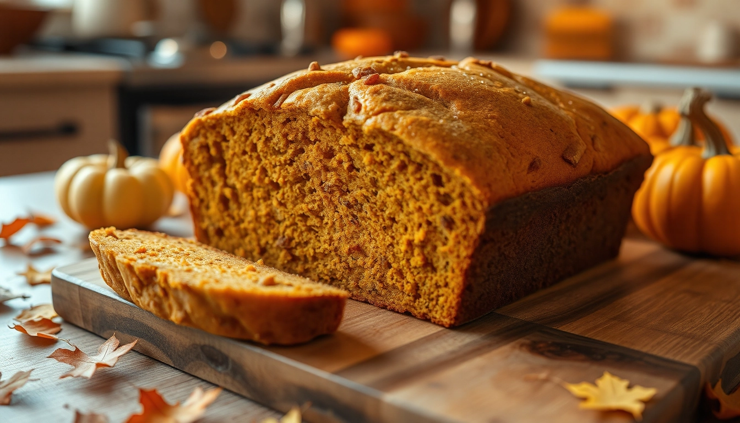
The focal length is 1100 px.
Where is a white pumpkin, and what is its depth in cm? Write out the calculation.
Position in the image: (113, 189)
Opposite edges: (54, 186), (172, 193)
Apparent size = √((172 − 54)² + (193 − 186)²) = 118 px
Actual size ≈ 6.0 cm
Depth = focal length × actual size ÷ apparent size = 1100 × 6.0 ÷ 118 = 55.9 cm
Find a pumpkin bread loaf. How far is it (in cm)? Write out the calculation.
Position in the image: (414, 182)
Opposite edges: (189, 171), (632, 193)
Apparent size = √((632 − 189)² + (193 − 171)²) = 444 px
Actual size ≈ 18.3 cm
Depth = focal length × actual size ÷ apparent size = 1100 × 18.3 ÷ 444 = 45.3 cm
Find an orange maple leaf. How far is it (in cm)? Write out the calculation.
Position in the image: (93, 362)
Opposite edges: (47, 358), (135, 343)
Apparent size = √((135 − 47)² + (358 − 343)²) = 89 px
Actual size ≈ 3.3 cm
Depth = focal length × actual size ÷ apparent size = 1100 × 3.3 ÷ 89 = 40.8 cm
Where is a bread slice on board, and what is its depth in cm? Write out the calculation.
Position in the image: (214, 287)
Opposite edges: (96, 254), (338, 323)
Apparent size = √((338 − 96)² + (323 − 254)²) = 252 px
Actual size ≈ 9.3 cm
Depth = focal length × actual size ÷ apparent size = 1100 × 9.3 ÷ 252 = 40.6 cm
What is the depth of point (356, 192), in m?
0.446
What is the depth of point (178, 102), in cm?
94.6
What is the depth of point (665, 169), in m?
0.528
